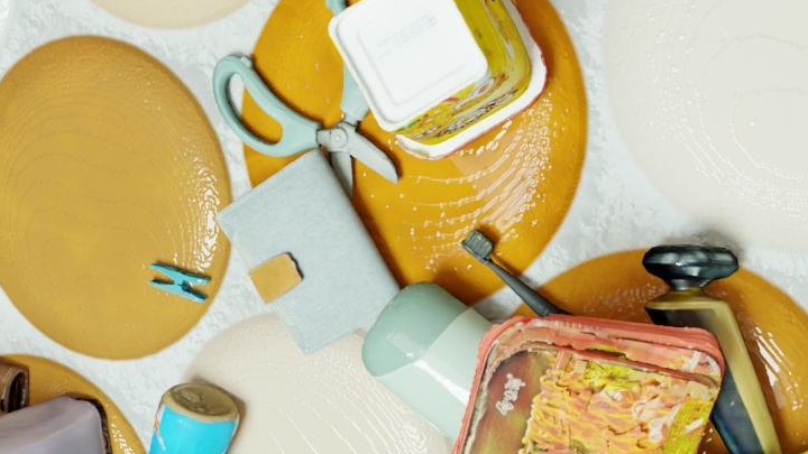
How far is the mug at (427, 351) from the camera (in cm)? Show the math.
Opposite edges: (368, 329), (468, 398)
Actual span ≈ 8.8 cm
Apparent span = √((468 − 368)² + (398 − 329)²) = 121 px
Focal length ≈ 1030 px
Depth = focal length × actual span ÷ apparent span = 1030 × 8.8 ÷ 121 = 74.9 cm
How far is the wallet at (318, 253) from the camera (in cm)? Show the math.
Opposite edges: (271, 176), (365, 330)
Actual span ≈ 13.5 cm
Apparent span = √((365 − 271)² + (330 − 176)²) = 180 px
Depth = focal length × actual span ÷ apparent span = 1030 × 13.5 ÷ 180 = 77.2 cm
